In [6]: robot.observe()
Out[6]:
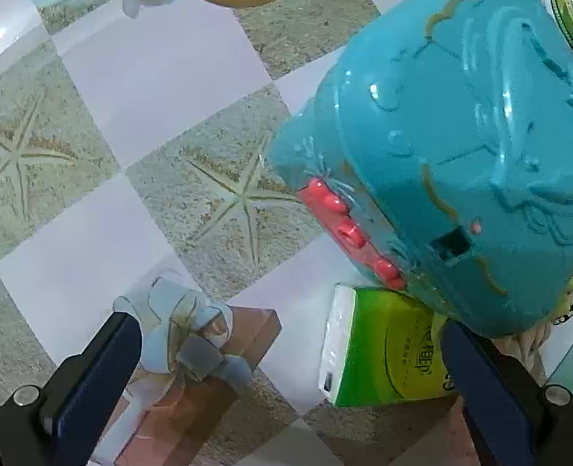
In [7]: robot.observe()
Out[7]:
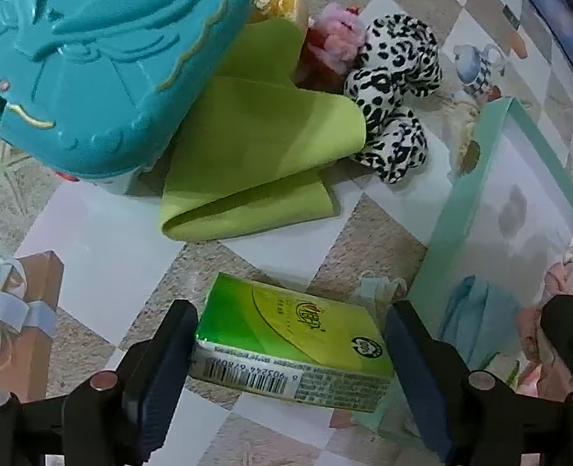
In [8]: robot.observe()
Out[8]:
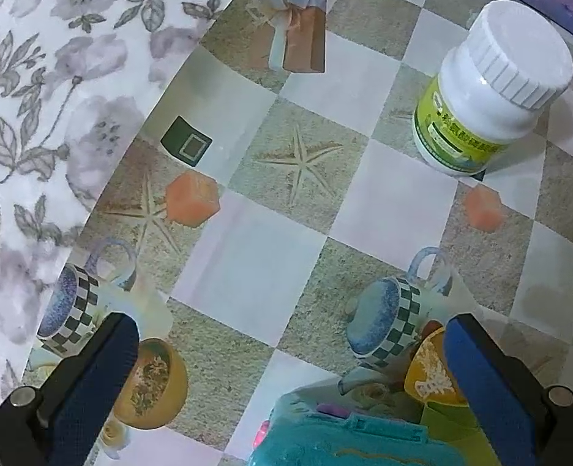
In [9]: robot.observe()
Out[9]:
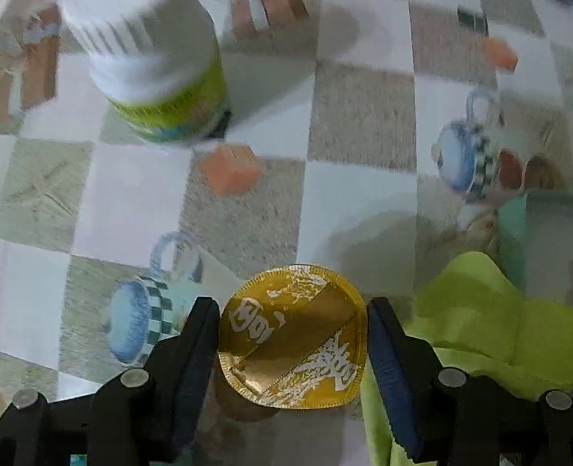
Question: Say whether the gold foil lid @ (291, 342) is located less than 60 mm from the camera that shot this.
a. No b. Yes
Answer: a.

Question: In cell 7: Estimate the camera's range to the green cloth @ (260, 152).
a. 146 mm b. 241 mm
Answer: a.

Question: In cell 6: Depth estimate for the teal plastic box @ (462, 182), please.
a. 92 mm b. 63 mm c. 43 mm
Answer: b.

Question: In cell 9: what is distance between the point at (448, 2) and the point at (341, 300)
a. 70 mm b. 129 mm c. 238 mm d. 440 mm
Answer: c.

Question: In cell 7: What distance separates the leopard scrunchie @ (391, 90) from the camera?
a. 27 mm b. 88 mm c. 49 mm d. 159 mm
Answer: d.

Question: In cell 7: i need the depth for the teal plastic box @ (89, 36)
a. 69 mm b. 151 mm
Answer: a.

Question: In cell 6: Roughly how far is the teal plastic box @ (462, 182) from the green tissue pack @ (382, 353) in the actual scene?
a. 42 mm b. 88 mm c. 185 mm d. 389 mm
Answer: b.

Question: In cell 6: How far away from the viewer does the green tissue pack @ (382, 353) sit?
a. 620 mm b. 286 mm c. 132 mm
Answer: c.

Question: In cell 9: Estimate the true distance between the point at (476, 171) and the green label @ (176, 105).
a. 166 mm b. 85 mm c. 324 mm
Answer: a.

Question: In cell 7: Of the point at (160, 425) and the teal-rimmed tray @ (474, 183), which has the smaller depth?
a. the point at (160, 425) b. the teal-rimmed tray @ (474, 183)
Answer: a.

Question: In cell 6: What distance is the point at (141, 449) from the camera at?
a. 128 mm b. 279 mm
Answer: a.

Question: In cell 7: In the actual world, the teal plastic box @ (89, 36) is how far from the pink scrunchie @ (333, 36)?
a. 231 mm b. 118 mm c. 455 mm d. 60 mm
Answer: b.

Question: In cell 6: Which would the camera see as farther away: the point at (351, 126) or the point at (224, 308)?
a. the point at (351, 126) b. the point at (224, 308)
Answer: b.

